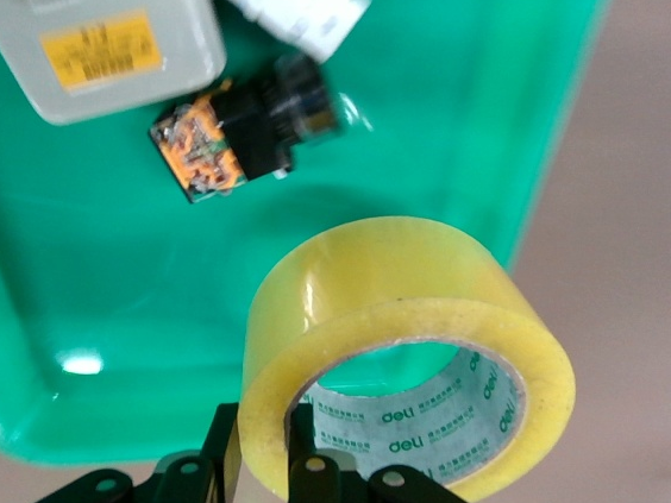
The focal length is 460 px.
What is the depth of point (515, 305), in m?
0.133
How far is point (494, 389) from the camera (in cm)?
17.1
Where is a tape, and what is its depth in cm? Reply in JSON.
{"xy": [378, 283], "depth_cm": 13.1}
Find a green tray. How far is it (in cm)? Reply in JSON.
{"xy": [80, 297], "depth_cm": 23.4}
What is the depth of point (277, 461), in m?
0.153
